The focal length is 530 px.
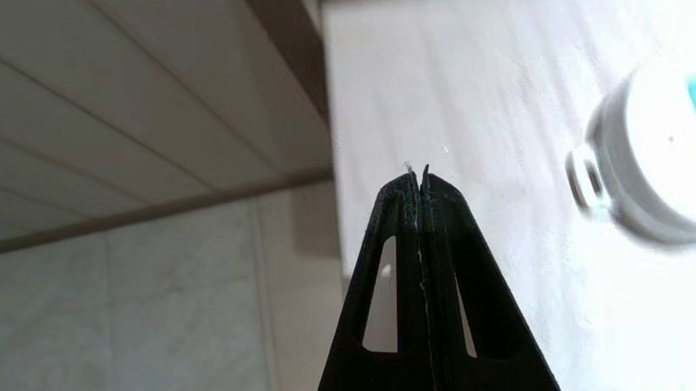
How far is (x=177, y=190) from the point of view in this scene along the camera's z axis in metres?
0.941

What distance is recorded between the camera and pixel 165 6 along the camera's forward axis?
0.499 m

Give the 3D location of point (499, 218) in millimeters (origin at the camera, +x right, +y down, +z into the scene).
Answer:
(59, 9, 202)

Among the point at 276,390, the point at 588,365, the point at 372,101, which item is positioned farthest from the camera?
the point at 276,390

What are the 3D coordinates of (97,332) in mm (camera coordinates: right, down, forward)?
(-478, 264, 1028)

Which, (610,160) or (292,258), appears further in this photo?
(292,258)

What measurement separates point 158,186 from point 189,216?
0.532 feet

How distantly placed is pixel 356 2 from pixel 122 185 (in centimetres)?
73.9

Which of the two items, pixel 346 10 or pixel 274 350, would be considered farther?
pixel 274 350

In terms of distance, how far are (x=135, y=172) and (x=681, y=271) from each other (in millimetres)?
801

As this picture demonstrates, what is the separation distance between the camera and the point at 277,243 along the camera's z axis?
101.8 cm

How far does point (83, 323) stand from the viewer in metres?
1.038

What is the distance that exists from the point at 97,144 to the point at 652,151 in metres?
0.721

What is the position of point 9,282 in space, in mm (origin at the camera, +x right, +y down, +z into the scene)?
(-681, 176, 1090)

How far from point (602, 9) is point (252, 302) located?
0.870m

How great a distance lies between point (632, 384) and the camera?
178 millimetres

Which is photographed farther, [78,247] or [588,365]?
[78,247]

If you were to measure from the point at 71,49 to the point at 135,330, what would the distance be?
639 mm

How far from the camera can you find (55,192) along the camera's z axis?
2.820 feet

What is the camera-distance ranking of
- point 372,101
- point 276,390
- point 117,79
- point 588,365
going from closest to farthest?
point 588,365, point 372,101, point 117,79, point 276,390

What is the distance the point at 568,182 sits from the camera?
200 mm

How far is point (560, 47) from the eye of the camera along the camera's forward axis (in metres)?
0.216

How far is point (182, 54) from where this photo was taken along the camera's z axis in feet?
1.873
